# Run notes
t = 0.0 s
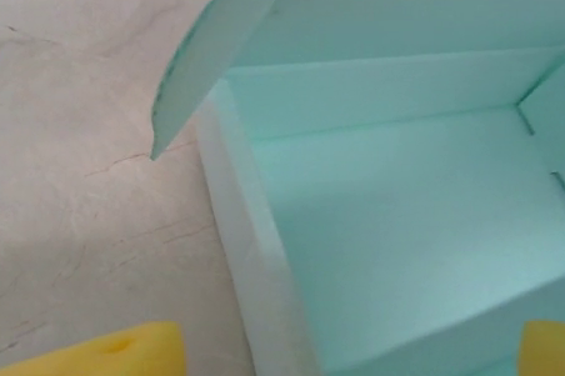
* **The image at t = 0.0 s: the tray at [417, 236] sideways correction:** Right by 2.5 cm.
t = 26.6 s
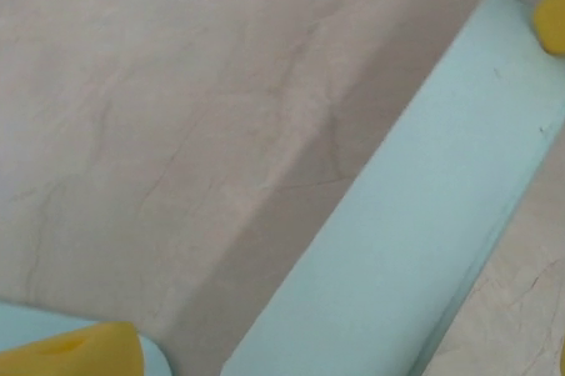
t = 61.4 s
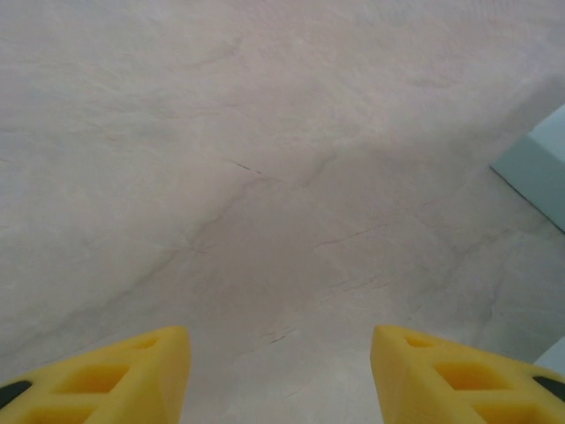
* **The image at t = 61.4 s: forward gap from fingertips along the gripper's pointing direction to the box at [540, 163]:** 16.4 cm.
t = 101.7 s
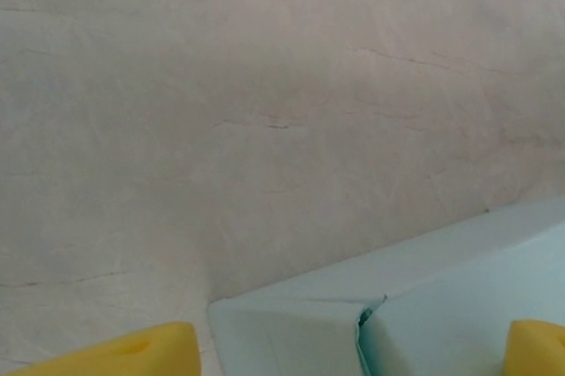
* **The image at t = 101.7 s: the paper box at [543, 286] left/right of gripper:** Right.
